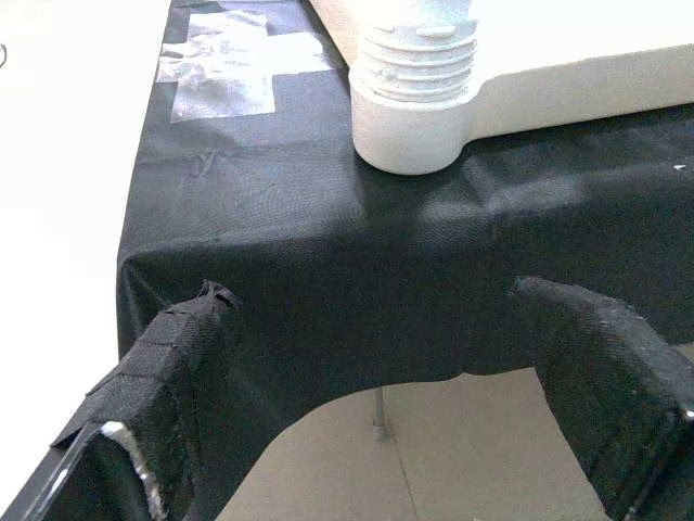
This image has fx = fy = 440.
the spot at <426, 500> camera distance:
77.2 cm
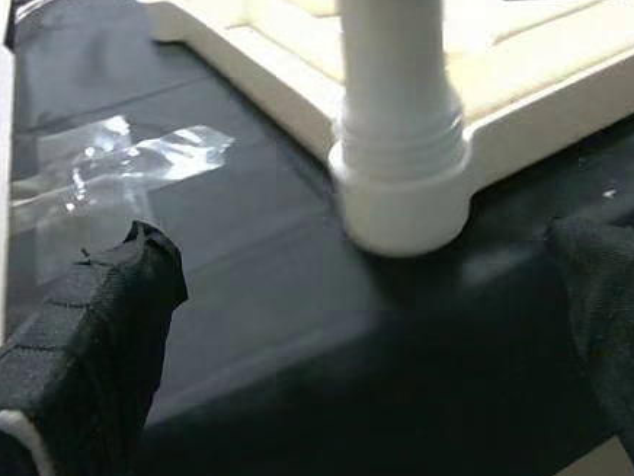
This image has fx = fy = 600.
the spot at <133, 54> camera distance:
49.0 cm
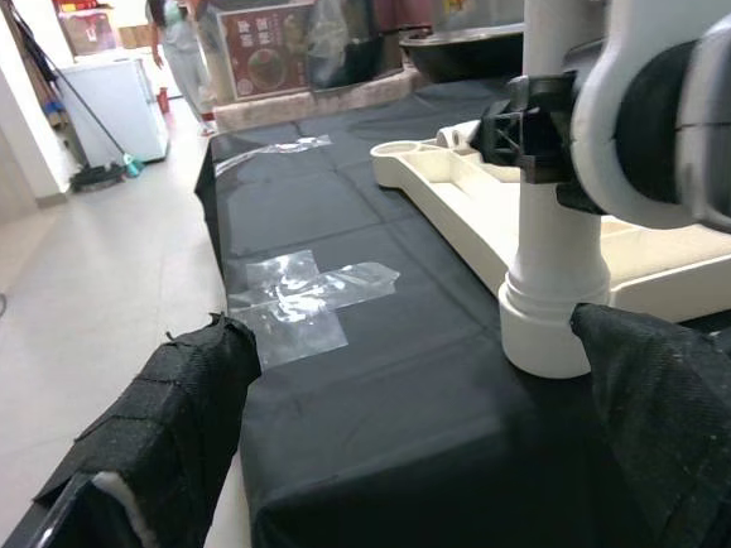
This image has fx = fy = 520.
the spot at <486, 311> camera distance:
33.7 cm
